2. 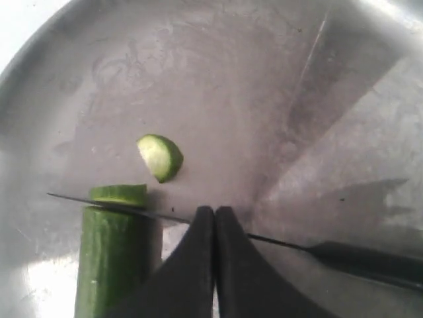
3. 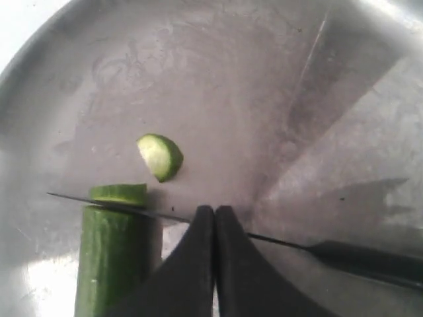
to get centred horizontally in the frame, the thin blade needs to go right.
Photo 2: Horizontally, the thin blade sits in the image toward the left.
